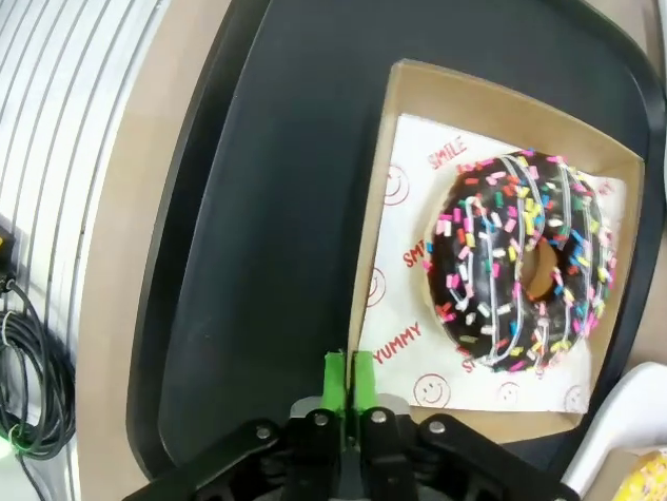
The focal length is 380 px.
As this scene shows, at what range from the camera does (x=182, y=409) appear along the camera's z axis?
0.557 ft

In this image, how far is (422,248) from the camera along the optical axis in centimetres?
15.4

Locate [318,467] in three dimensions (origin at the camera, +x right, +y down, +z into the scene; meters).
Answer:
(-0.003, 0.049, 0.077)

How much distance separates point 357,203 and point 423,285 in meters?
0.046

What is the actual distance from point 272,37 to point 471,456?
0.591 ft

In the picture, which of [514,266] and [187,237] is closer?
[514,266]

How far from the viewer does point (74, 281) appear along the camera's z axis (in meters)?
0.294

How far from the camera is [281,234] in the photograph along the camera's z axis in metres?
0.167

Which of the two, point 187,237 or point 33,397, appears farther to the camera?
point 33,397

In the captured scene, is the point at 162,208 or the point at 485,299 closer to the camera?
the point at 485,299

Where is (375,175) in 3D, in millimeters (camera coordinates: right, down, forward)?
(16, -29, 145)

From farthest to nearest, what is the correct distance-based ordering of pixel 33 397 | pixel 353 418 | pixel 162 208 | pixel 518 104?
pixel 33 397 → pixel 162 208 → pixel 518 104 → pixel 353 418

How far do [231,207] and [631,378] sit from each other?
0.802 ft

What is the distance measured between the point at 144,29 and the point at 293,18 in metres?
0.210

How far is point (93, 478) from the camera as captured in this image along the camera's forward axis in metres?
0.169

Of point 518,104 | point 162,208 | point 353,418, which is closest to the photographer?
point 353,418

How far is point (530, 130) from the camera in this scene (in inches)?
5.48

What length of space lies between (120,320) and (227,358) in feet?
0.183

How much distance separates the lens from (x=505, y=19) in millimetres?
165

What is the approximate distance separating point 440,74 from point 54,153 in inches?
13.28

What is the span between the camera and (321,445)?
86mm

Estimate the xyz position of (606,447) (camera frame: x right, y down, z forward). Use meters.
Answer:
(0.195, 0.139, 0.194)

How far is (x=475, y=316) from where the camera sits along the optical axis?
0.444 feet
